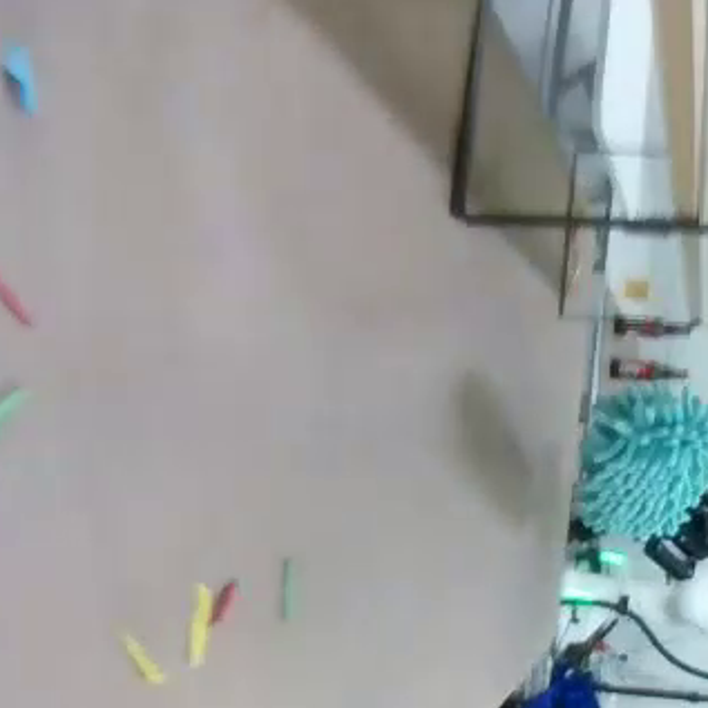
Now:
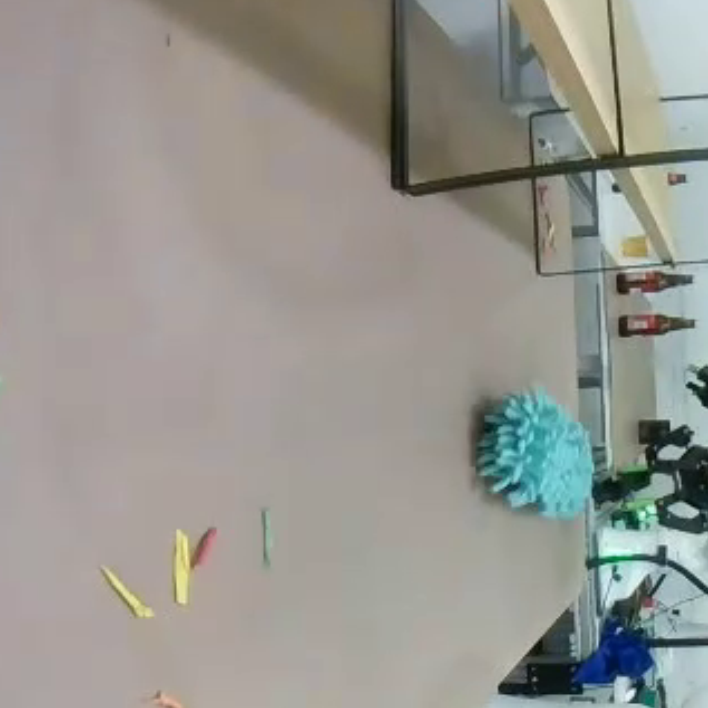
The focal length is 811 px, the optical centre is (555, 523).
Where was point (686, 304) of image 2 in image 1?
[679, 353]
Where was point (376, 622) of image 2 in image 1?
[375, 678]
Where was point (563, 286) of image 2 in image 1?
[580, 330]
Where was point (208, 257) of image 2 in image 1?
[270, 270]
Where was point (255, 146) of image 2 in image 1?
[333, 150]
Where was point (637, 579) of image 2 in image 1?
[594, 624]
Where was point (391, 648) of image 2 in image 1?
[386, 706]
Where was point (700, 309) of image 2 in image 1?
[692, 360]
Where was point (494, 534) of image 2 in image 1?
[489, 585]
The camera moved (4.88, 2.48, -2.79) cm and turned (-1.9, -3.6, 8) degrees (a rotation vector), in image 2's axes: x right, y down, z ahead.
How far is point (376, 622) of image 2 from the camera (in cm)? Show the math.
In image 1: (375, 678)
Lens distortion: small
Corrected for the turn = (375, 678) rotated by (1.9, 3.6, -8) degrees = (450, 668)
Disparity in x = 450 − 376 = 74 px
Pixels from centre = 450 − 555 = -105 px
Depth = (focal length × move right − pixels from centre × move ahead) ÷ disparity = (811 × 4.88 − (-105) × (-2.79)) ÷ 74 = (3957.68 − 292.95) ÷ 74 = 3664.73 ÷ 74 = 49.5 cm
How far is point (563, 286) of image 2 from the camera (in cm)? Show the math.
In image 1: (580, 330)
Lens distortion: small
Corrected for the turn = (580, 330) rotated by (1.9, 3.6, -8) degrees = (602, 296)
Disparity in x = 602 − 563 = 39 px
Pixels from centre = 602 − 555 = 47 px
Depth = (focal length × move right − pixels from centre × move ahead) ÷ disparity = (811 × 4.88 − 47 × (-2.79)) ÷ 39 = (3957.68 − (-131.13)) ÷ 39 = 4088.81 ÷ 39 = 104.8 cm
